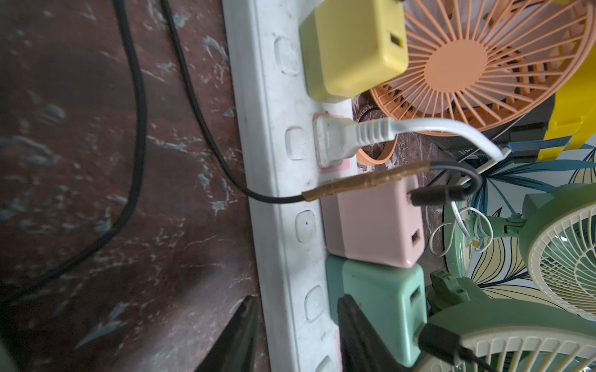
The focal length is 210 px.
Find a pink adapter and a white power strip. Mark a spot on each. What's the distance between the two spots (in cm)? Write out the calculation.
Pink adapter: pixel (371, 219), depth ≈ 10.0 cm
White power strip: pixel (276, 107), depth ≈ 10.4 cm
Difference in the image plane ≈ 6.9 cm
Depth difference = 10.4 − 10.0 = 0.4 cm
Total distance = √(difference in the image plane² + depth difference²) = √(6.9² + 0.4²) = 6.9 cm
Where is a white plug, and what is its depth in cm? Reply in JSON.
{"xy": [342, 135], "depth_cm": 10.9}
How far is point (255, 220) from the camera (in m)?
0.12
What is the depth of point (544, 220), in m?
0.34
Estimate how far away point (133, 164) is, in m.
0.09
